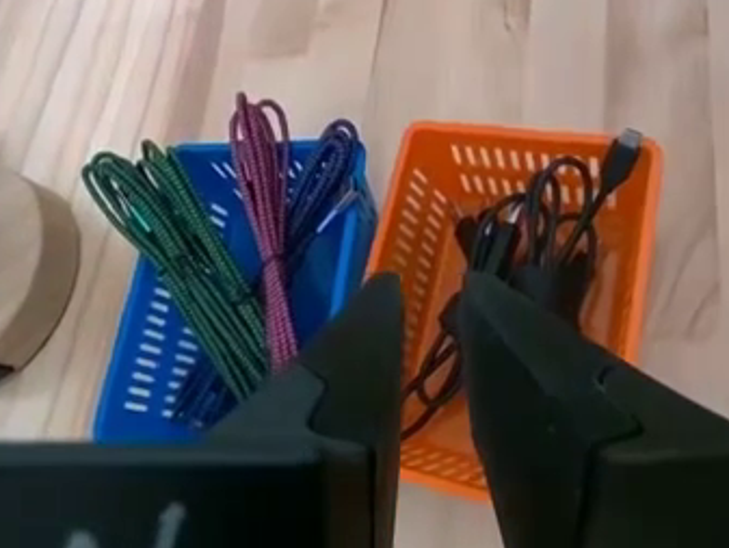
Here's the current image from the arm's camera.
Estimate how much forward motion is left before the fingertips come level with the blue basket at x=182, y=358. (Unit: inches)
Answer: Roughly 8.3 in.
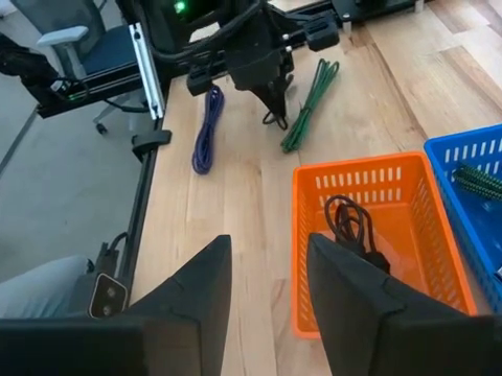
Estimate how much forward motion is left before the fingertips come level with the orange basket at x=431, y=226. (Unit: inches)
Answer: Roughly 5.5 in.
